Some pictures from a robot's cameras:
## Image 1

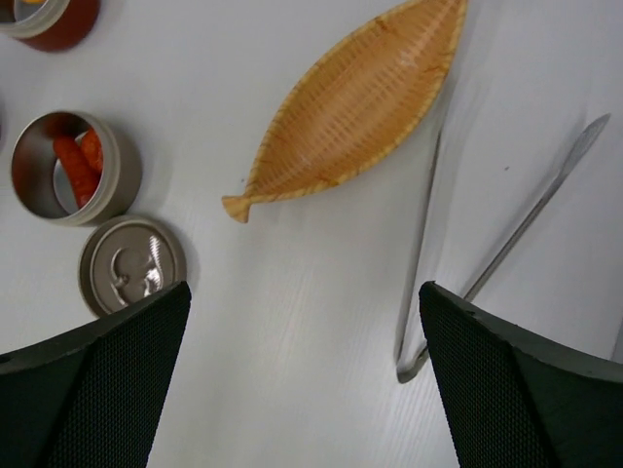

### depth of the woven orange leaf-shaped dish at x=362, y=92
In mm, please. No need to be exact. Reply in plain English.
Its depth is about 353 millimeters.

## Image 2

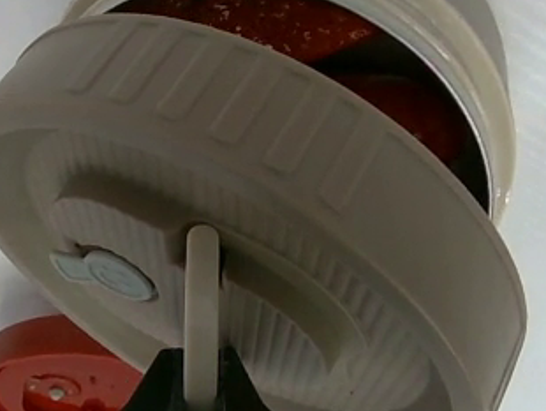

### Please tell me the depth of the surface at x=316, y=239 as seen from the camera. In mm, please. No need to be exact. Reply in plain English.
Estimated at 96 millimeters.

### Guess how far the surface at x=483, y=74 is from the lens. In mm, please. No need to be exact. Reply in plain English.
Around 151 millimeters.

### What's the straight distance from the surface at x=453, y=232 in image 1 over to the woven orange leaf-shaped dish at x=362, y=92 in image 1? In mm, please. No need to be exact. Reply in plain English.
I'd say 153 millimeters.

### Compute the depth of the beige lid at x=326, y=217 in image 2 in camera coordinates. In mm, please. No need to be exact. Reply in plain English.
That's 93 millimeters.

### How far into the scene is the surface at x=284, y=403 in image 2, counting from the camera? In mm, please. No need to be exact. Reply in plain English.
The depth is 158 millimeters.

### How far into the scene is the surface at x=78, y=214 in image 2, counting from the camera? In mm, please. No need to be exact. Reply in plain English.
I'd say 124 millimeters.

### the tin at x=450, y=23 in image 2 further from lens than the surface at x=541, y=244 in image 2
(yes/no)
No

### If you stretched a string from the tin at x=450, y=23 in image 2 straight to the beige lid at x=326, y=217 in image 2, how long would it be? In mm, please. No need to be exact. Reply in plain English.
About 69 millimeters apart.

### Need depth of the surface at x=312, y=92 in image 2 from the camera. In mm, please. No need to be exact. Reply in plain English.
About 98 millimeters from the camera.

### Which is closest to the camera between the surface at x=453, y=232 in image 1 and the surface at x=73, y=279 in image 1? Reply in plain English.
The nearer one is the surface at x=453, y=232 in image 1.

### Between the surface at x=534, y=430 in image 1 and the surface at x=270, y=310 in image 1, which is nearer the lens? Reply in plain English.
The surface at x=534, y=430 in image 1, I think.

